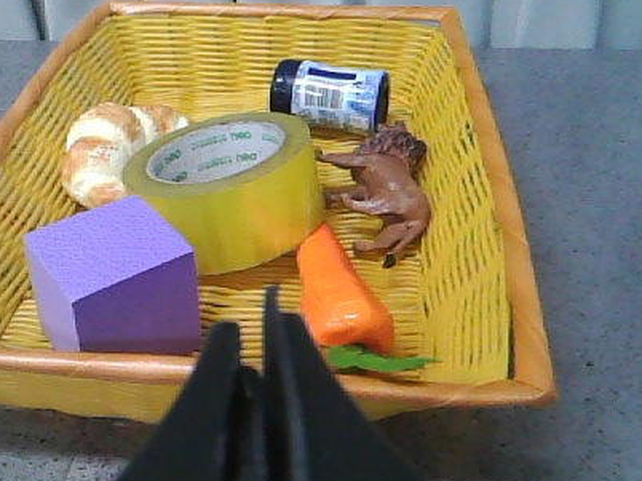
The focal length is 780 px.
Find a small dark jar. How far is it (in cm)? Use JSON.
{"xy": [331, 96], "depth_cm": 54.0}
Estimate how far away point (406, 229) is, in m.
0.452
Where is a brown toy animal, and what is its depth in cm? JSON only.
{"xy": [387, 192], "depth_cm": 46.1}
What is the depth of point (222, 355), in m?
0.099
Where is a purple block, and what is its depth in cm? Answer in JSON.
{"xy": [114, 274], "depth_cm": 33.9}
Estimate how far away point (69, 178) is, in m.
0.477
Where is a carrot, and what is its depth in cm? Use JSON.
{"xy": [340, 290], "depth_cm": 35.8}
